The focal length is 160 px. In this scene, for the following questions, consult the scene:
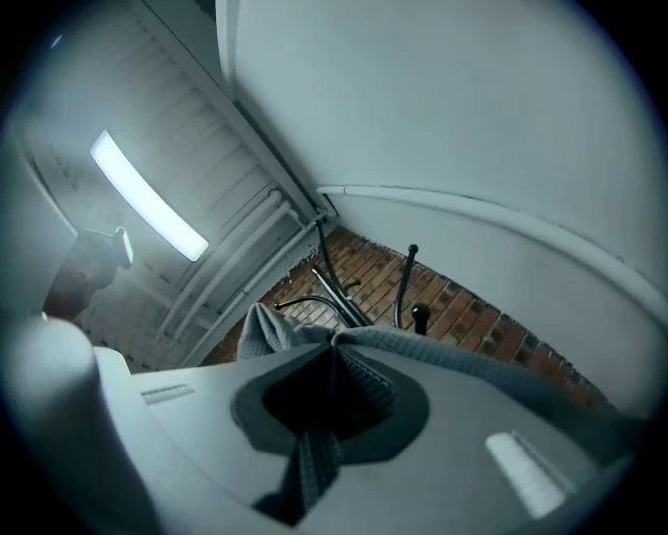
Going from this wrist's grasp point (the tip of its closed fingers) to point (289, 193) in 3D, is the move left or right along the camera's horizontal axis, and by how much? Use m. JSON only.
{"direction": "left", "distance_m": 0.396}

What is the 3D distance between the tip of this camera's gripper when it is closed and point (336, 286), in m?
0.268

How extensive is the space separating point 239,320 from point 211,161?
1426 mm

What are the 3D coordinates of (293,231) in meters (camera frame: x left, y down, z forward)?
(0.459, -0.413, 1.626)

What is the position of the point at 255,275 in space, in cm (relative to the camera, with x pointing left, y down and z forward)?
(90.7, 6.0, 163.7)

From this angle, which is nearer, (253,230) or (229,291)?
(253,230)

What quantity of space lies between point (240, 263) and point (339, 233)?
3.572 ft

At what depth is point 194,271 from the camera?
1.271 metres

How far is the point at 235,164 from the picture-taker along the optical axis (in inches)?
42.33

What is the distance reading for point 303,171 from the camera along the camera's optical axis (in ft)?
3.251

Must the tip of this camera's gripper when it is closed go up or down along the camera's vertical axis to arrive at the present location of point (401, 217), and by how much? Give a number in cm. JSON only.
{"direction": "up", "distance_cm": 25.6}

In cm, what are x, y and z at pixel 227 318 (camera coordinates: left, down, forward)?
(99.9, 43.9, 123.2)

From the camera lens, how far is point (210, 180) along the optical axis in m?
1.030

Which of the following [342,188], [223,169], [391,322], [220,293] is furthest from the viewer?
[220,293]

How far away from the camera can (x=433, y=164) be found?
0.954ft

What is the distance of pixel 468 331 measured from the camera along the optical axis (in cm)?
44.3

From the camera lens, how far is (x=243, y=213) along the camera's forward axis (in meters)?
1.305

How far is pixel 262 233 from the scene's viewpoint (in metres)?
1.214

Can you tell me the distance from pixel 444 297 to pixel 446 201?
409 millimetres

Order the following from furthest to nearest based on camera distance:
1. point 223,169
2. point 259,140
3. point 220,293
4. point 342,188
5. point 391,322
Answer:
point 220,293, point 223,169, point 259,140, point 342,188, point 391,322

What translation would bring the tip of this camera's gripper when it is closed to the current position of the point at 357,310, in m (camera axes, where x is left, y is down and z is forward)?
(-0.050, 0.031, 0.210)

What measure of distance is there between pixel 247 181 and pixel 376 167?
1.275m

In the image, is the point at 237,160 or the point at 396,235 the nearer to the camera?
the point at 396,235

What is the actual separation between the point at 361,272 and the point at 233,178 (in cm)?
135.5

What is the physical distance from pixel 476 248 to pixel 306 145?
849 millimetres

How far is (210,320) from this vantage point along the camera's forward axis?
1.405 metres

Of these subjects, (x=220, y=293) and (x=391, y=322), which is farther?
(x=220, y=293)
